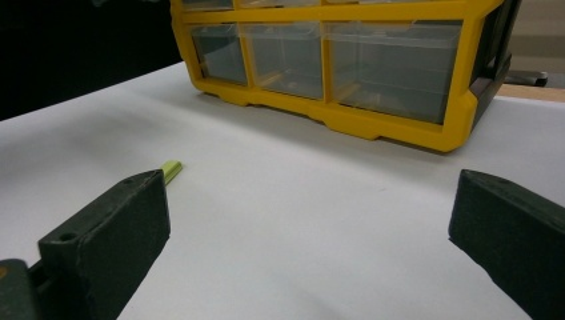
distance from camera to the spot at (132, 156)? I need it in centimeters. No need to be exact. ~32 centimeters.
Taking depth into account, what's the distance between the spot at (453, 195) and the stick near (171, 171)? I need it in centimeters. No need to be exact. ~24 centimeters.
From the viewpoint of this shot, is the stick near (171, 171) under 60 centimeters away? Yes.
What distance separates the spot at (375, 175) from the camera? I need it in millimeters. ~237 millimeters.
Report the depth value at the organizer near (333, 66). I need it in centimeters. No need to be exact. ~29 centimeters.
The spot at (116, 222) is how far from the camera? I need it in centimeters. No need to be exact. ~7 centimeters.
